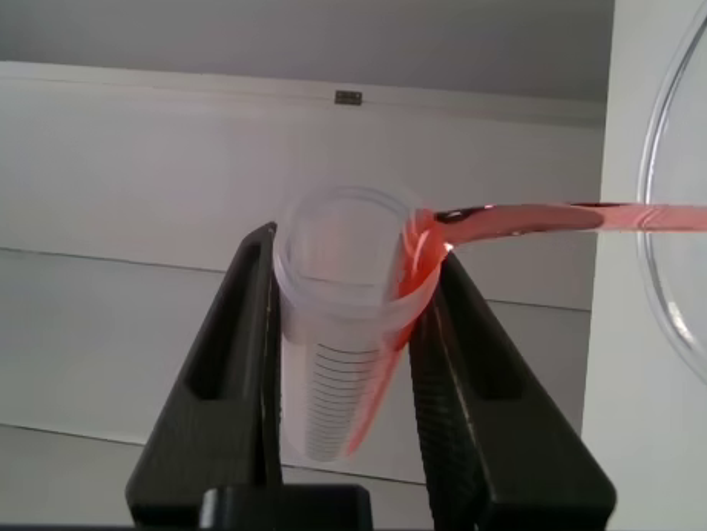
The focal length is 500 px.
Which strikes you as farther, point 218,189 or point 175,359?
point 175,359

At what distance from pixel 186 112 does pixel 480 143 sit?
48.9 centimetres

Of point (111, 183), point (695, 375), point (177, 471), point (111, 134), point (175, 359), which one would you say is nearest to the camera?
point (177, 471)

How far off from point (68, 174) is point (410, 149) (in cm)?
65.1

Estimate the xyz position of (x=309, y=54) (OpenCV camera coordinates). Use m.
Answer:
(-0.091, -0.424, 0.987)

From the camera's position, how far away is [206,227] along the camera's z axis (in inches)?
38.27

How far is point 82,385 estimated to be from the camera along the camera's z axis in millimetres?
1050

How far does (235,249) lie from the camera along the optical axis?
998mm

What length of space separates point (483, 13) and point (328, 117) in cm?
37.4

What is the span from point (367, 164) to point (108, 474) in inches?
33.19

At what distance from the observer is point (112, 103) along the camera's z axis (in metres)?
0.803

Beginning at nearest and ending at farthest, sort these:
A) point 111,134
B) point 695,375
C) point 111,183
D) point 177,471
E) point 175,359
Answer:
point 177,471 → point 695,375 → point 111,134 → point 111,183 → point 175,359

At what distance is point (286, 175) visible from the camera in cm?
88.2

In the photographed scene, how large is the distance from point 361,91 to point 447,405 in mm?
783

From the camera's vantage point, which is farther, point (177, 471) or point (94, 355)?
point (94, 355)

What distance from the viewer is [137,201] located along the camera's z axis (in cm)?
94.0

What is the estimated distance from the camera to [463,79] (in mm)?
1008

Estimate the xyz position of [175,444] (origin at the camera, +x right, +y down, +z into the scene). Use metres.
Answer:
(-0.025, 0.025, 0.068)

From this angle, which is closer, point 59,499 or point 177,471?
point 177,471

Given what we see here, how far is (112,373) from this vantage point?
3.450 ft

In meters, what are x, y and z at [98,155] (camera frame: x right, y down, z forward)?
(-0.476, -0.206, 0.873)

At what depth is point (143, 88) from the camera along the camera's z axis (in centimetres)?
78.9

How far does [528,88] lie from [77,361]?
1117 mm
